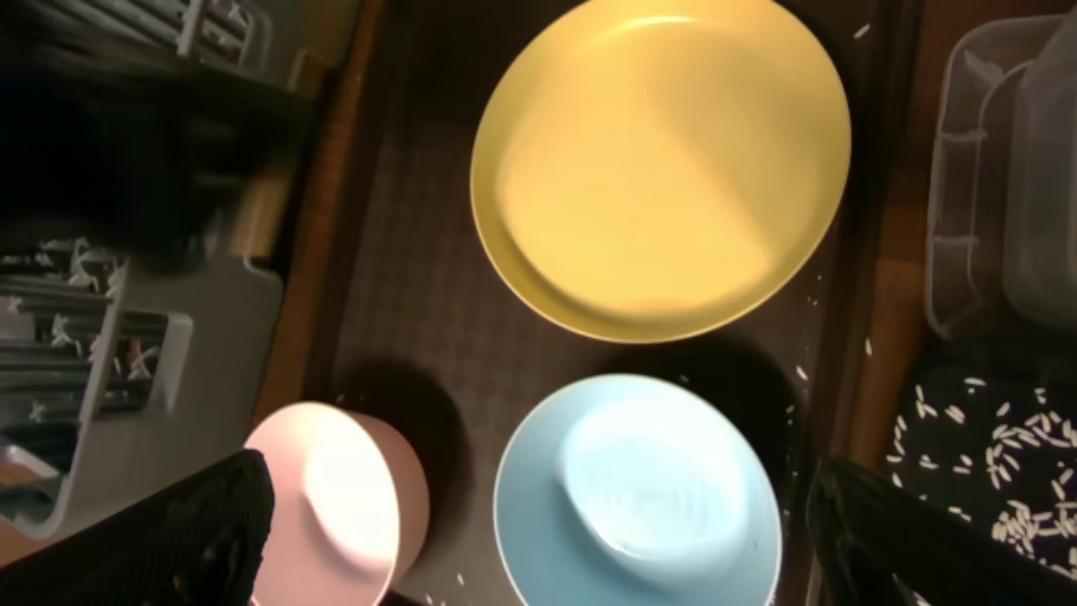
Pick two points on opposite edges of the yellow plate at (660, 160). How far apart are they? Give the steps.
Real size ≈ 18.5 cm
Opposite edges: (472, 170), (847, 170)
Size in the image = 847 - 472 = 375 px
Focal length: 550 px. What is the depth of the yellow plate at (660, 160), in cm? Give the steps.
Distance from the camera = focal length · real size / size in the image = 550 · 18.5 / 375 = 27.1 cm
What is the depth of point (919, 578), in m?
0.069
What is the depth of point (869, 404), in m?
0.236
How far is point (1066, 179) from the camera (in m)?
0.213
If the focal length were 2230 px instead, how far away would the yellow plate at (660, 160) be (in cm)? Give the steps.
Distance from the camera = focal length · real size / size in the image = 2230 · 18.5 / 375 = 110.0 cm
